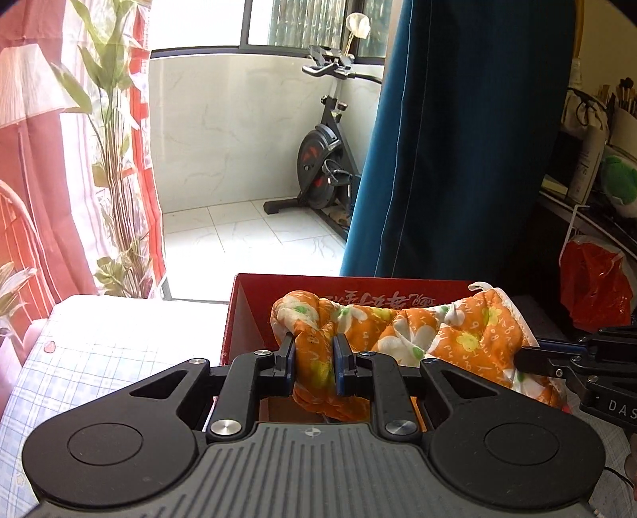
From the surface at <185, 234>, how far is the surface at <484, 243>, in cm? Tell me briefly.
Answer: About 151.3 centimeters, straight-line.
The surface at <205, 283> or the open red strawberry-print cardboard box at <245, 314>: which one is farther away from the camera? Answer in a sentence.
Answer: It would be the surface at <205, 283>.
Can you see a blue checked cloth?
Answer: Yes
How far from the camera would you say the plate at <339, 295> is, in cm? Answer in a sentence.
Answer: This photo doesn't show any plate.
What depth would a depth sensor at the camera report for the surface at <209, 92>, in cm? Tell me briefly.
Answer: Close to 145.1 centimeters.
